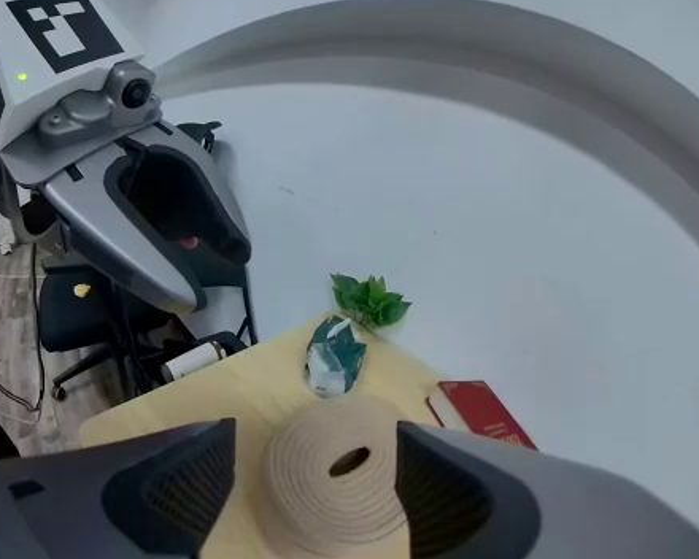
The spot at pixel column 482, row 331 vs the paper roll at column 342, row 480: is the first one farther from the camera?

Yes.

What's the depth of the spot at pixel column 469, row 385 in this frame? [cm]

~47.6 centimeters.

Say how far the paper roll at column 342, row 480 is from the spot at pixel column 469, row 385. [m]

~0.390 meters.

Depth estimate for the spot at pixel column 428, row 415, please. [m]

~0.421 meters.

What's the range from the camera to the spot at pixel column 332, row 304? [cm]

~70.5 centimeters.

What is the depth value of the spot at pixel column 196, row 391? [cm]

~28.5 centimeters.

